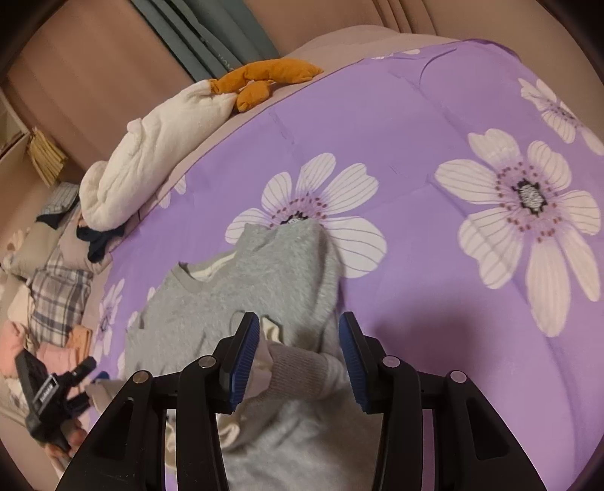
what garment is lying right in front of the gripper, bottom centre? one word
Sweatshirt
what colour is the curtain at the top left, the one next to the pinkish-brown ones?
grey-green
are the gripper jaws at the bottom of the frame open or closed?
The gripper jaws are open.
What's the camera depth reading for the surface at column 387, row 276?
198mm.
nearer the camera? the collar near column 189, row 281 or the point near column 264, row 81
The collar.
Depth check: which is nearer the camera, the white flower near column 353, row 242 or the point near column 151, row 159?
The white flower.
